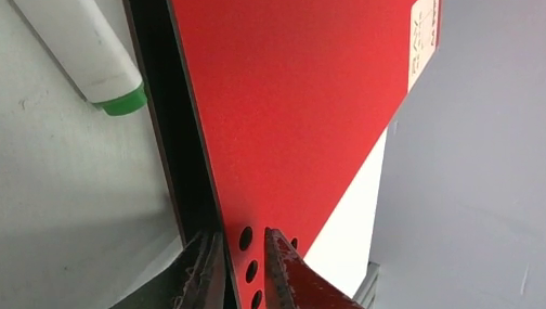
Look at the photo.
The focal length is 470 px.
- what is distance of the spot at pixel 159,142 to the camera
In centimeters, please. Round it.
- Approximately 13 centimeters.
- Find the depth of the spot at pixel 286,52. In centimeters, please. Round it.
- 16 centimeters or so.
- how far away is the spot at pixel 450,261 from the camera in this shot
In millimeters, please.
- 502 millimeters or so.
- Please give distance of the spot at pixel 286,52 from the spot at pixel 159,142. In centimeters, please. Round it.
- Looks like 6 centimeters.
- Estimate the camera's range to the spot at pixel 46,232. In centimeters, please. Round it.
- Estimated at 10 centimeters.
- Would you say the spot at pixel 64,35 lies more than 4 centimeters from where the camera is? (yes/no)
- Yes
